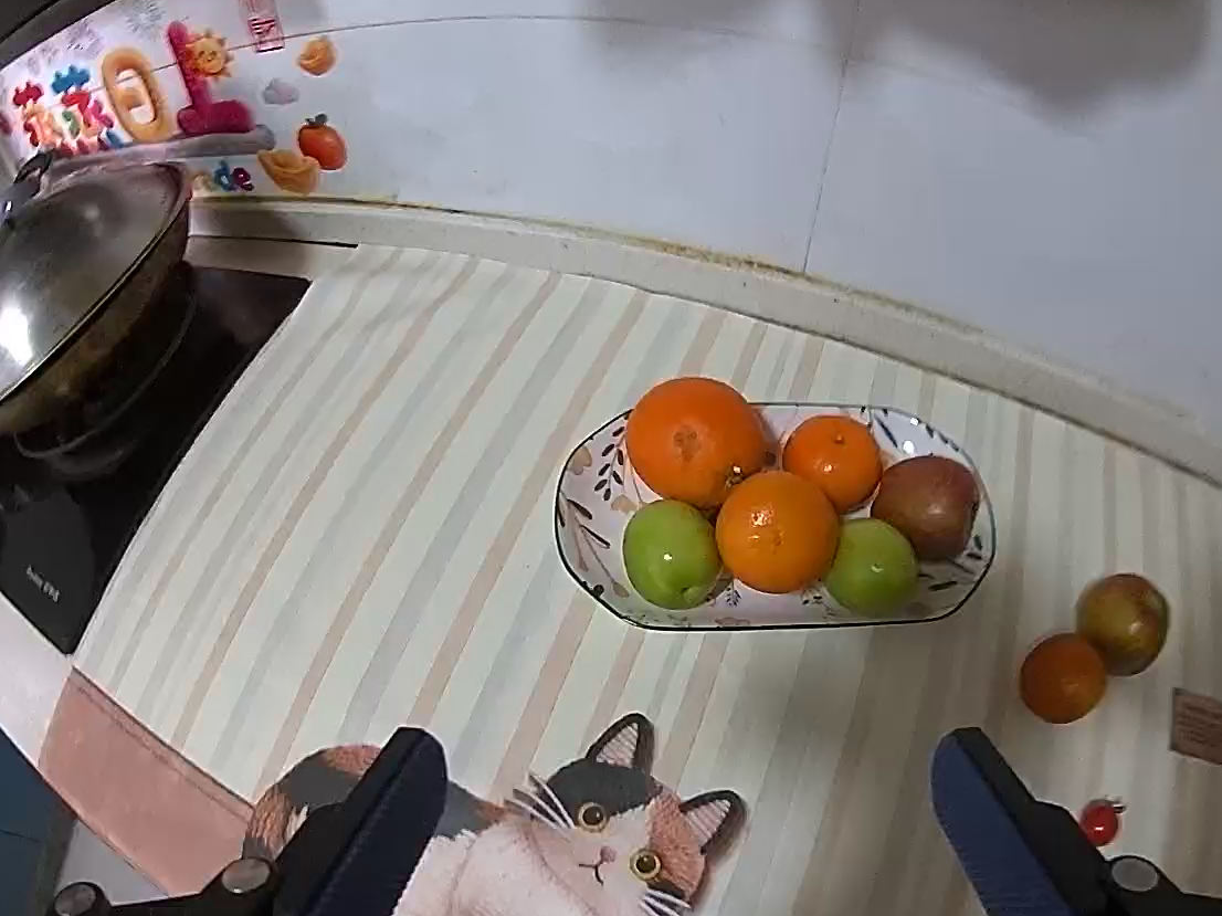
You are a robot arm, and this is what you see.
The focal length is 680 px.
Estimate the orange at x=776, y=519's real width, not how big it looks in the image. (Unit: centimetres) 6
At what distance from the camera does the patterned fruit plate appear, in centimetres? 42
